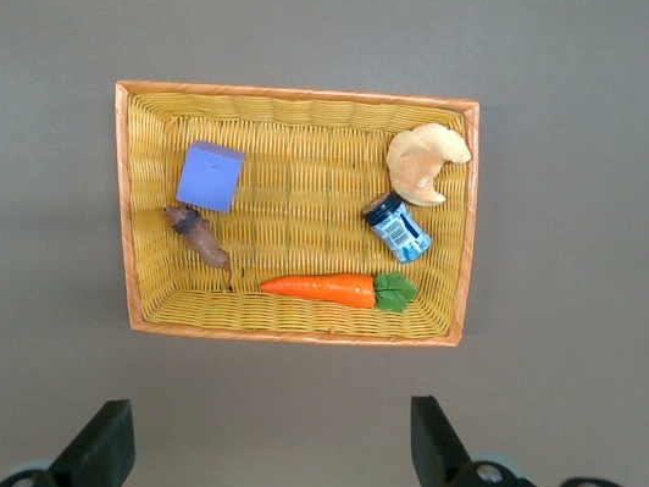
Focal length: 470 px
What's the range from the camera to the spot at (630, 435)?
Answer: 67.4 cm.
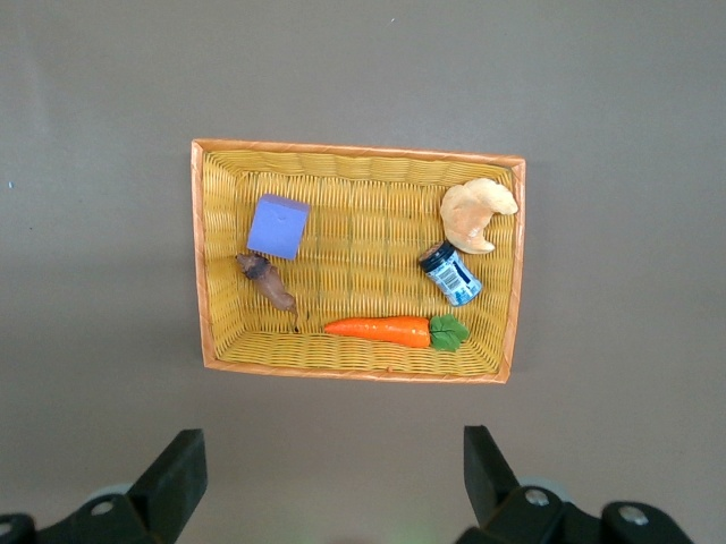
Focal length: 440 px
What's the range from the camera to the spot at (73, 351)?
Answer: 61.8 cm.
